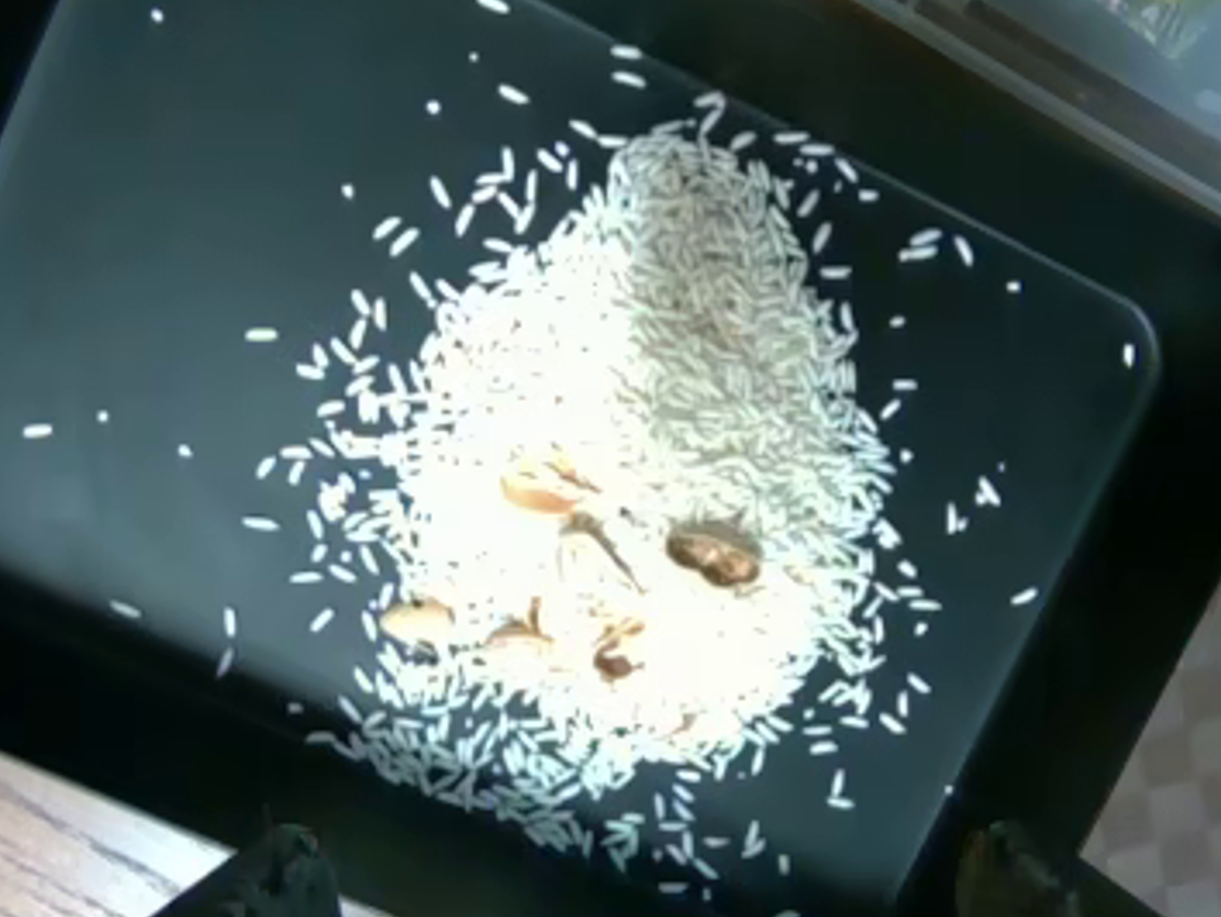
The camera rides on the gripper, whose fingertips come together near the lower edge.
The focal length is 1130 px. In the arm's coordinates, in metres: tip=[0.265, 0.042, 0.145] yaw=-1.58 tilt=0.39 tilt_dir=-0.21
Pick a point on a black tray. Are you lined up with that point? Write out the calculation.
Black tray: at (12, 246)
Going straight down, the gripper lands at: (578, 590)
Error right in the picture ≈ -0.120 m
Error up in the picture ≈ 0.073 m
Picture right, in the arm's axes = (cos(yaw), sin(yaw)) = (cos(-1.58), sin(-1.58)) = (-0.009, -1.000)
Picture up, in the arm's axes = (-sin(yaw), cos(yaw)) = (1.000, -0.009)
Move = error right * picture right + error up * picture up = -0.120 * (-0.009, -1.000) + 0.073 * (1.000, -0.009) = (0.074, 0.119) m
Goal = tip + move = (0.265, 0.042) + (0.074, 0.119) = (0.339, 0.161) m
Distance to move = sqrt(0.074^2 + 0.119^2) = 0.140 m
Lined up (within 0.02 m)? 0.140 >= 0.02, so no
